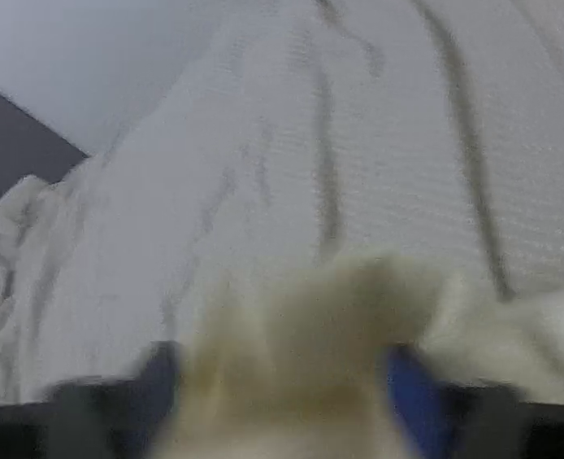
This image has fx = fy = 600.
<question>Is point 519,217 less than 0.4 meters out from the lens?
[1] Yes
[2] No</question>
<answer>1</answer>
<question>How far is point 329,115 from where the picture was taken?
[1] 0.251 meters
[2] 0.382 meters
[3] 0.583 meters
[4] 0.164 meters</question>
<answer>2</answer>
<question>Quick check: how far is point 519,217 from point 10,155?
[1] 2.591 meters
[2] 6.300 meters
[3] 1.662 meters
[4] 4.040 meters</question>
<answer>3</answer>
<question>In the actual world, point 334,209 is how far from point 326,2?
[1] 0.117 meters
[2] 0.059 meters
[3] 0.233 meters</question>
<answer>3</answer>
